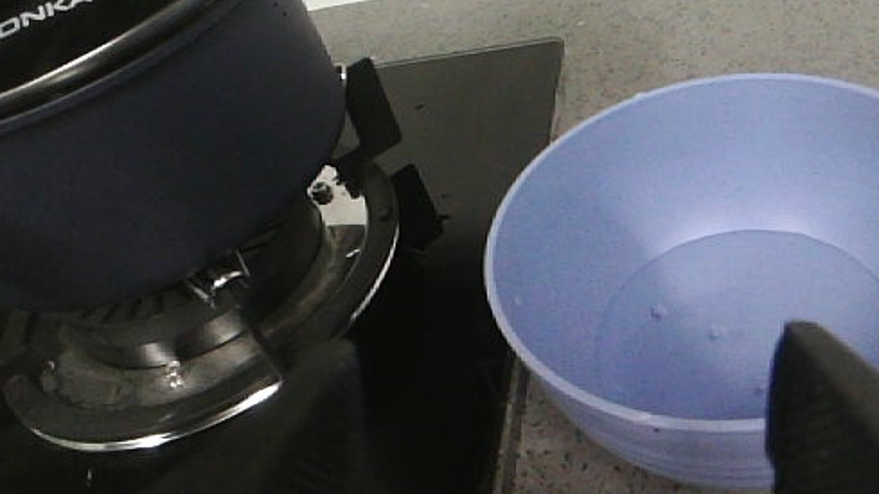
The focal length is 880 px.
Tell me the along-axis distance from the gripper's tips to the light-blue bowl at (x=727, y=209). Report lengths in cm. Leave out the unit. 20.4
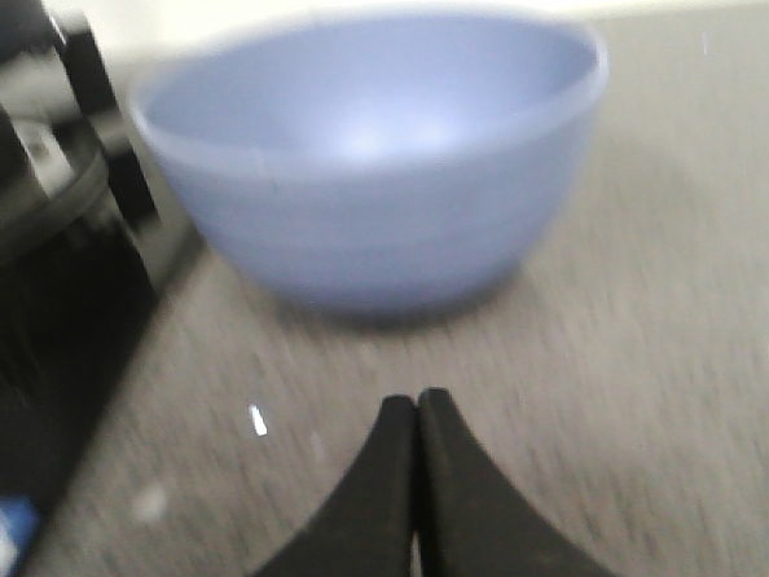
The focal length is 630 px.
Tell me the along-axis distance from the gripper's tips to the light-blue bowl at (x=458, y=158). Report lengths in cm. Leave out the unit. 4.5
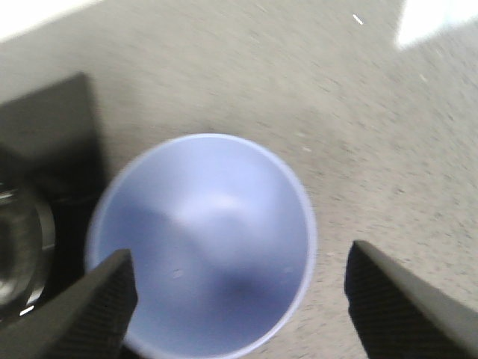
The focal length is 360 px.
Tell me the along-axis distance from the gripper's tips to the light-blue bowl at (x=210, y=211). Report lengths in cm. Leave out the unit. 17.6
